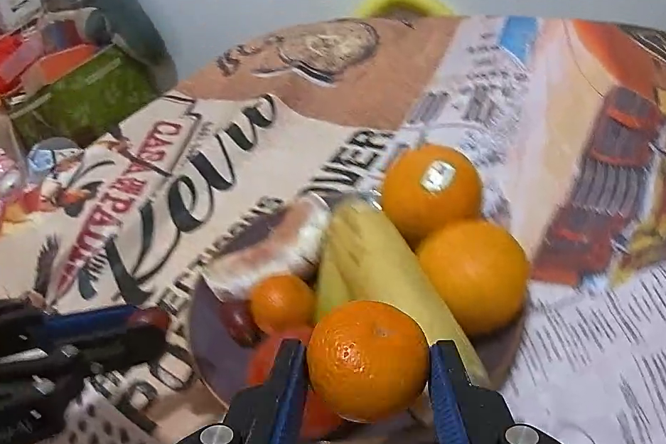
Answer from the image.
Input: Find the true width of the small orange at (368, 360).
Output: Just about 1.3 in.
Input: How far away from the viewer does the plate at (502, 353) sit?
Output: It's about 8.3 in away.
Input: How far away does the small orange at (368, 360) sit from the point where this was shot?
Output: Roughly 4.3 in.
